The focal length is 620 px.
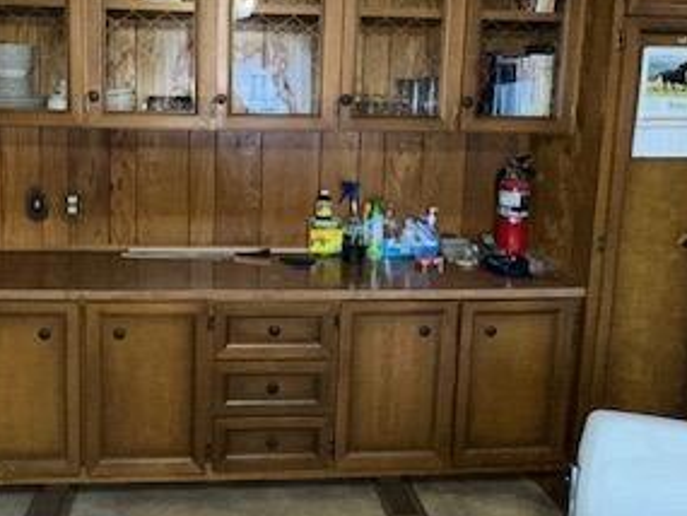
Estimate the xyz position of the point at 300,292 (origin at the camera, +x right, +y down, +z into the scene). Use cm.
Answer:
(-17, 10, 215)

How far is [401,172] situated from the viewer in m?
2.62

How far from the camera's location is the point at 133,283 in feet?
6.81

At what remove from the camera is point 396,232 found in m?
2.64

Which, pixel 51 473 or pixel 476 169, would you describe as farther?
pixel 476 169

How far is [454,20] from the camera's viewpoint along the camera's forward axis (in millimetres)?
2192

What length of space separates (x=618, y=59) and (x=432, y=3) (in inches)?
25.1

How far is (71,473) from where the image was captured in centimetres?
212

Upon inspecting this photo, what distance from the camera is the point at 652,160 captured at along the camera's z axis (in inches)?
90.1

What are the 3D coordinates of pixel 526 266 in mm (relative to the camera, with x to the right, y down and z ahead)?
(651, 5, 2496)

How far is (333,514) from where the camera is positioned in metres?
2.36

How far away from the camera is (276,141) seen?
2.47 meters

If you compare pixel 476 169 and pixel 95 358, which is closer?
pixel 95 358

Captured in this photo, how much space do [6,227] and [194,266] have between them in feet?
2.61

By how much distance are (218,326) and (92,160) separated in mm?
865

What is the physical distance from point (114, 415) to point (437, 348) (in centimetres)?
114

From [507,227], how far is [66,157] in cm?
176

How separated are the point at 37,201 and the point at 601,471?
202cm

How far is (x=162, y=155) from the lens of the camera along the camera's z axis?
2387 millimetres

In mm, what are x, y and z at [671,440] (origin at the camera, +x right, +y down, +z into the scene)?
(592, 322, 1347)

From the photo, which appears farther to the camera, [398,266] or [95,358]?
[398,266]
